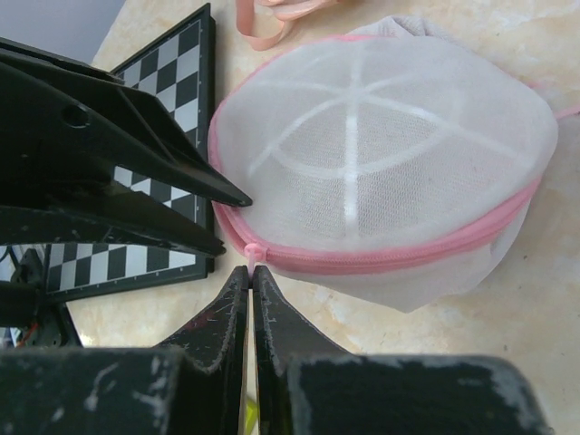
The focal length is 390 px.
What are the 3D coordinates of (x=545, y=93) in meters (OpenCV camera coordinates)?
(0.159, -0.077, 0.254)

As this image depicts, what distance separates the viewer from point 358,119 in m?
0.17

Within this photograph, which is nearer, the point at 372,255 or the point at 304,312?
the point at 372,255

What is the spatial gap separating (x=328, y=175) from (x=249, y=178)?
0.124ft

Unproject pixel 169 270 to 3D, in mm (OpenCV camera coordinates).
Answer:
(-118, 52, 375)

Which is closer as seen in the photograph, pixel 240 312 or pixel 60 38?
pixel 240 312

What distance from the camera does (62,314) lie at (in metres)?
0.49

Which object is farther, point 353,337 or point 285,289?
point 285,289

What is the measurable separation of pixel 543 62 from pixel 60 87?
0.912ft

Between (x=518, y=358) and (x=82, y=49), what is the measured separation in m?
0.74

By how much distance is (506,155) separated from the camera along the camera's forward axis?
15.7 cm

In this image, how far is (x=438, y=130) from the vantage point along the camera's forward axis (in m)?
0.16

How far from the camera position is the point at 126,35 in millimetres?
582

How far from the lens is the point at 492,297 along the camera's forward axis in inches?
9.56

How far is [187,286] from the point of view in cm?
38.5

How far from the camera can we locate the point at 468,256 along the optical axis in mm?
157

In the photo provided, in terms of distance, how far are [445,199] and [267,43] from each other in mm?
303
